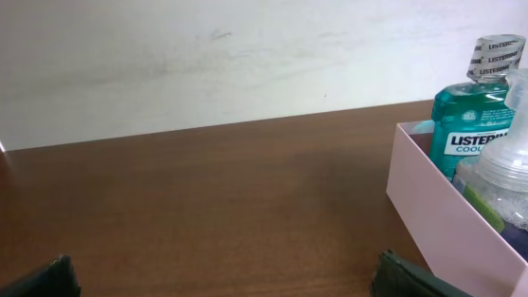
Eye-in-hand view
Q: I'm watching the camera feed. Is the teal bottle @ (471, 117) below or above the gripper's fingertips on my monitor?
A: Above.
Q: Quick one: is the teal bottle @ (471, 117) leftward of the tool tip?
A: No.
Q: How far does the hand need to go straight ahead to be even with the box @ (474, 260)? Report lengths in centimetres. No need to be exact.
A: 9 centimetres.
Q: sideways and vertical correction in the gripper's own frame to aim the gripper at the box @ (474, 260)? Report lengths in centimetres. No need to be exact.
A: 17 centimetres to the right, 8 centimetres down.
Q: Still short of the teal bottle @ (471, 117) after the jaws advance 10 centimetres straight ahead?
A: Yes.
